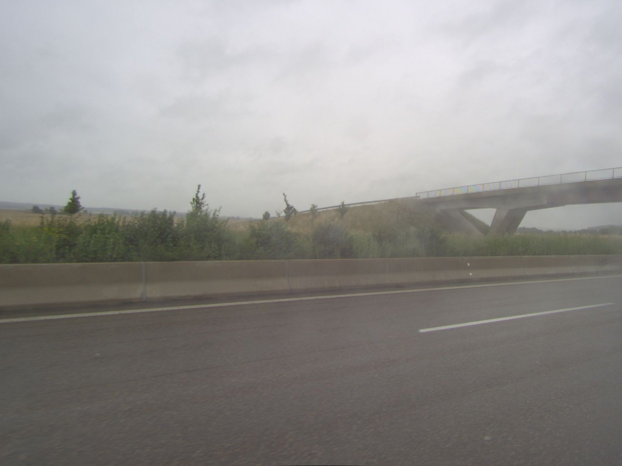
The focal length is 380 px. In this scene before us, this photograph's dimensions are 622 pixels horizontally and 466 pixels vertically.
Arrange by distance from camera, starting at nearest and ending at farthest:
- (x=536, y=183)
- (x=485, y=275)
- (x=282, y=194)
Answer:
1. (x=485, y=275)
2. (x=282, y=194)
3. (x=536, y=183)

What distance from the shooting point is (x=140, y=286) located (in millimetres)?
8703

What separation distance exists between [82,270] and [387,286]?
829cm

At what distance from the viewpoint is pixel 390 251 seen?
12744 mm

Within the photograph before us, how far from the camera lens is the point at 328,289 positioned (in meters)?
10.9

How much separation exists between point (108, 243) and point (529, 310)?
9.16 meters

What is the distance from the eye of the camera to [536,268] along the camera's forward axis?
1578 cm

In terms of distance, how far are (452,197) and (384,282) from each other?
47726 mm

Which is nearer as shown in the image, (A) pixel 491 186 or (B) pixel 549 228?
(B) pixel 549 228

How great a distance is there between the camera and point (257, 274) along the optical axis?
33.0 feet

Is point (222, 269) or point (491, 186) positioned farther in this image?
point (491, 186)

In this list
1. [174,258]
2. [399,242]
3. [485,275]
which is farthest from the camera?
[485,275]

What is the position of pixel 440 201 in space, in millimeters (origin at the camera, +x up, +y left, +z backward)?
(4641, -19701, -57538)

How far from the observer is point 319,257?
11.0 metres

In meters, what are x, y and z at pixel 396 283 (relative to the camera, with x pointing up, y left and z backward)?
(-1.55, -2.74, -12.15)

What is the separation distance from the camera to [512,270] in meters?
14.9

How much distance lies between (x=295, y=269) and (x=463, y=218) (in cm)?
5453

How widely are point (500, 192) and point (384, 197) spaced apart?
19659mm

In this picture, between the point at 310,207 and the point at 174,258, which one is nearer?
the point at 174,258

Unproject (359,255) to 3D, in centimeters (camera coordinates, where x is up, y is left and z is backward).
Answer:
(-70, -155, -1223)

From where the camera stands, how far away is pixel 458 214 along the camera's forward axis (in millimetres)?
59747

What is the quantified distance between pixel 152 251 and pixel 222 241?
1.73 meters

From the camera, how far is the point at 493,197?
49549mm
